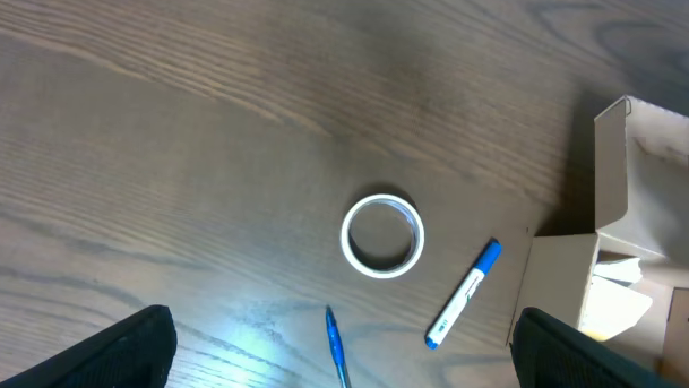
The white tape roll seen at (382, 234) has a depth from the camera of 42.2 centimetres.
The distance of the blue pen seen at (337, 354) from the white tape roll seen at (382, 234) is about 13.9 centimetres.
From where the picture was taken, the blue pen seen at (337, 354) is about 39.3 centimetres away.
